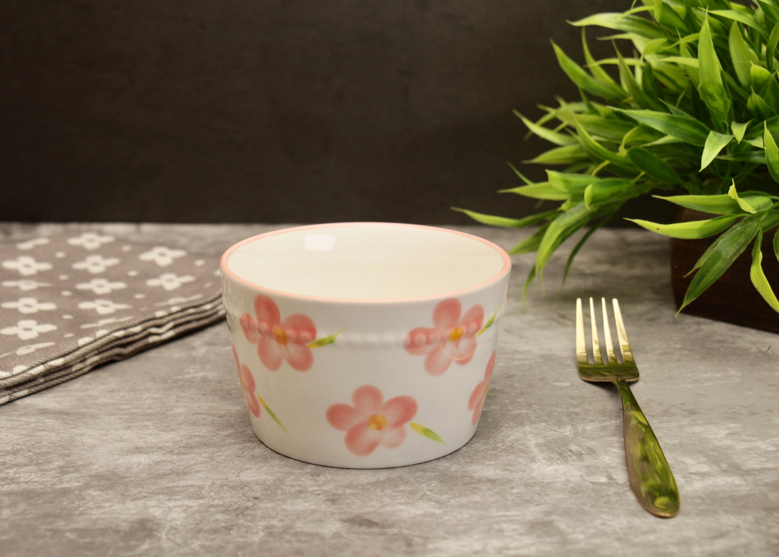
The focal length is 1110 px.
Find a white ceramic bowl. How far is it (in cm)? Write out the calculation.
Position in the image: (364, 339)
Opposite edges: (233, 342), (497, 335)
Apparent span = sqrt((497 - 233)^2 + (342 - 335)^2) = 264 px
True span ≈ 10.5 cm
Distance from the camera = focal length * true span / apparent span = 1110 * 10.5 / 264 = 44.1 cm
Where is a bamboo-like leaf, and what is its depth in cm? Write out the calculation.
Position in the image: (689, 227)
Opposite edges: (626, 220), (732, 222)
Apparent span = sqrt((732 - 626)^2 + (222 - 220)^2) = 106 px
True span ≈ 5.2 cm
Distance from the camera = focal length * true span / apparent span = 1110 * 5.2 / 106 = 54.5 cm
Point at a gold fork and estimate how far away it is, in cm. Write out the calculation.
Position in the image: (634, 420)
Opposite edges: (579, 299), (667, 517)
Apparent span = sqrt((667 - 579)^2 + (517 - 299)^2) = 235 px
True span ≈ 9.5 cm
Distance from the camera = focal length * true span / apparent span = 1110 * 9.5 / 235 = 44.9 cm
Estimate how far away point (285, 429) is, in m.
0.449
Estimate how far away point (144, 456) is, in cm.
45.9
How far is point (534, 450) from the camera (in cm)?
46.4
